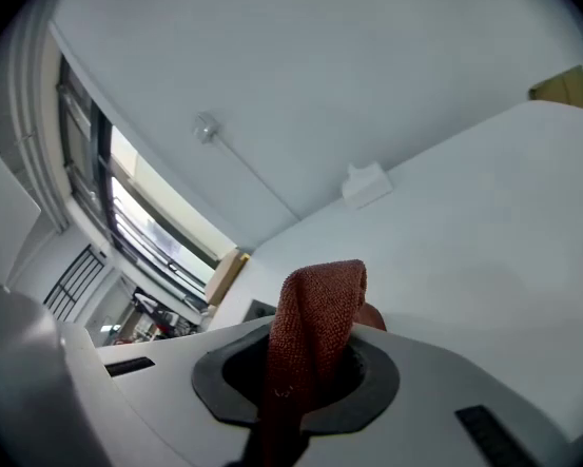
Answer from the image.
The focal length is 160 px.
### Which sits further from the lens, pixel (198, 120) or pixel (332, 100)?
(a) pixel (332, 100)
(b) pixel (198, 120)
(b)

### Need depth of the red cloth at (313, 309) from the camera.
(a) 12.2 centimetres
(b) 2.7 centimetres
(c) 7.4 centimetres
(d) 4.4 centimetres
(c)

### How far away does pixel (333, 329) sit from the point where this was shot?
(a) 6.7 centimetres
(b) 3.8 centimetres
(a)

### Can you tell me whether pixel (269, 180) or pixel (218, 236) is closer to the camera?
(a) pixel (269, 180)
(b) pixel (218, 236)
(a)

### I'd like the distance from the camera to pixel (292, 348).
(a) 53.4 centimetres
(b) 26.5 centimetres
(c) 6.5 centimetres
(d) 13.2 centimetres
(c)

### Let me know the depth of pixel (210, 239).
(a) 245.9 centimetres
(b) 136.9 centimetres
(b)

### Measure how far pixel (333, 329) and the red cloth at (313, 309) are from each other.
1.4 centimetres

